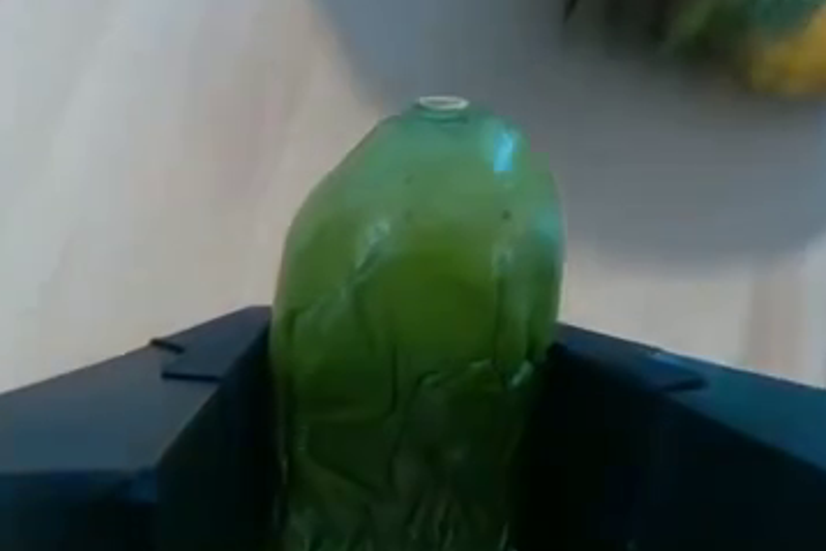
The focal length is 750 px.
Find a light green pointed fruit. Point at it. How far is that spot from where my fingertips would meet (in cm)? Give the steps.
Where the fingertips would meet: pixel (384, 355), depth ≈ 11.0 cm
Light green pointed fruit: pixel (418, 273), depth ≈ 8.1 cm
Forward = object depth - fingertip depth = 8.1 - 11.0 = -2.9 cm
Right of the fingertips ≈ 0.1 cm
Down from the fingertips ≈ -1.4 cm
Total distance = √(forward² + right² + down²) = √((-2.9)² + 0.1² + (-1.4)²) = 3.2 cm
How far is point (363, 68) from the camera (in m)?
0.345
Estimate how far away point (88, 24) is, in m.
0.321
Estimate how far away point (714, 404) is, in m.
0.062
